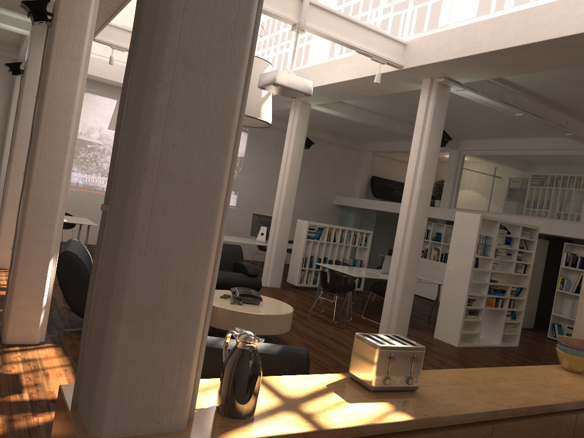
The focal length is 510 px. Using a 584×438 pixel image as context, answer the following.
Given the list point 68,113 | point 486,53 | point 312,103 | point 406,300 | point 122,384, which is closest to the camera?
point 122,384

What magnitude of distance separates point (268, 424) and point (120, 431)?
27.5 inches

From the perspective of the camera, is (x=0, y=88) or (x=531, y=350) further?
(x=0, y=88)

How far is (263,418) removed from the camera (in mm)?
2451

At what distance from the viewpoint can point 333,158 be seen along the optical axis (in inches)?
803

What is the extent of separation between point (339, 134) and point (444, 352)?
1188cm

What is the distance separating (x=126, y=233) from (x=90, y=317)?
529mm

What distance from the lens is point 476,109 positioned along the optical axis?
40.7 feet

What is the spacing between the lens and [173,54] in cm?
199

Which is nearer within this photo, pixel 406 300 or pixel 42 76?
pixel 42 76

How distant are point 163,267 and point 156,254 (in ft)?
0.21

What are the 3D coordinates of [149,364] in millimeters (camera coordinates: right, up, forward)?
(-586, -598, 2075)

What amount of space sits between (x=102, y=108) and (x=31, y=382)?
12085 mm

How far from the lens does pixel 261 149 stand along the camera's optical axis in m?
18.7

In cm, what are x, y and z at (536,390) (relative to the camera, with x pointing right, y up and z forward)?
(182, -127, 376)

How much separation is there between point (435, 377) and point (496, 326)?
8238 millimetres

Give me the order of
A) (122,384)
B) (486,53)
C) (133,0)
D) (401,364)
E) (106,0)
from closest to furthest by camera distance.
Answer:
(122,384), (401,364), (486,53), (106,0), (133,0)

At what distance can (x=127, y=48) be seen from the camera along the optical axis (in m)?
11.1

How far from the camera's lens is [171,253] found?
2.08 meters

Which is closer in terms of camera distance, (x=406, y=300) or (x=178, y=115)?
(x=178, y=115)

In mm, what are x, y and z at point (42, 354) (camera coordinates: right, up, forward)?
(-2943, -1597, 5965)

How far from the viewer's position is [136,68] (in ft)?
7.08

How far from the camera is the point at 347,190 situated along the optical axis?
20.9 metres
